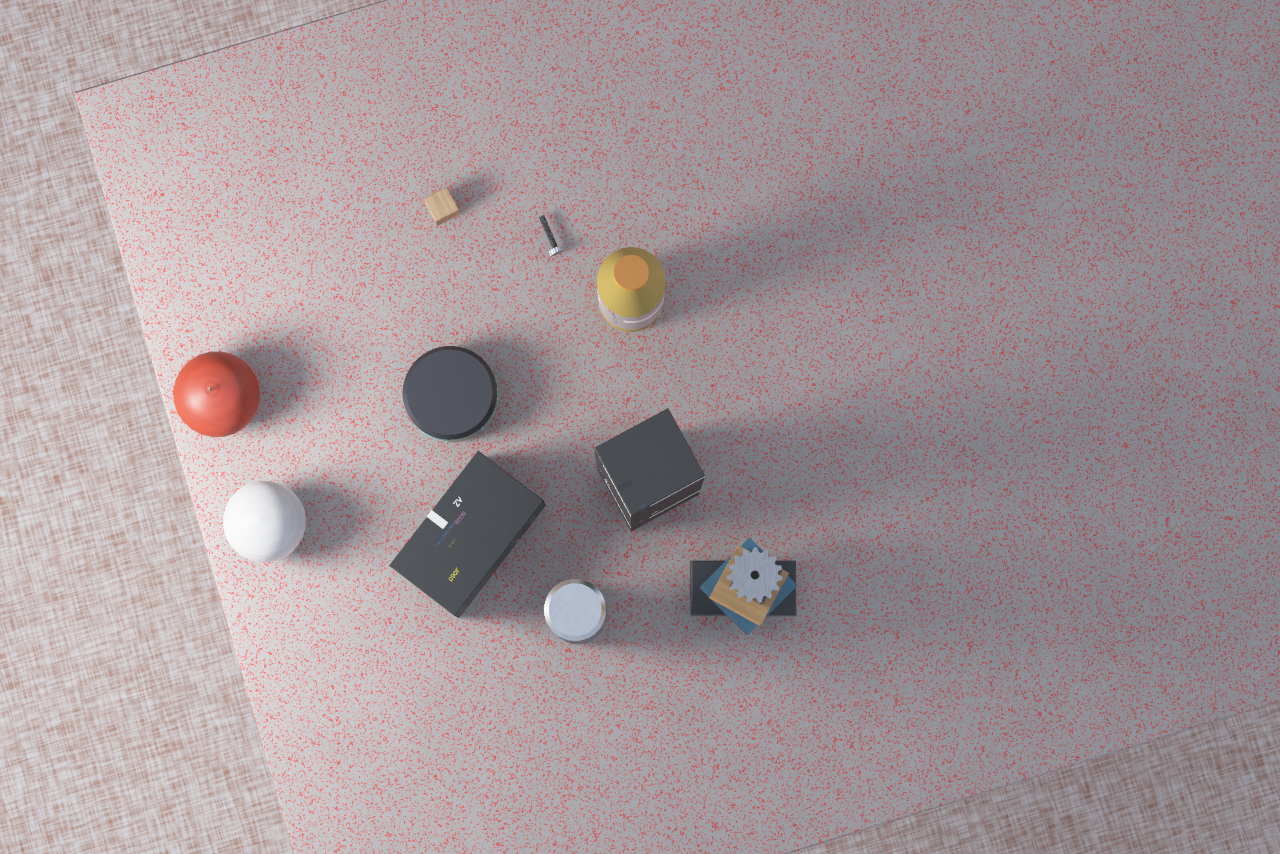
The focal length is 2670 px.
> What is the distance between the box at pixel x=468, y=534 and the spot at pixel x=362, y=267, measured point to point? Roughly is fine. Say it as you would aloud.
Twenty-eight centimetres
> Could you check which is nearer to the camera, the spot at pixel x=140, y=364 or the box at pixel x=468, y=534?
The box at pixel x=468, y=534
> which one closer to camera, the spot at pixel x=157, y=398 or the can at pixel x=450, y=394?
The can at pixel x=450, y=394
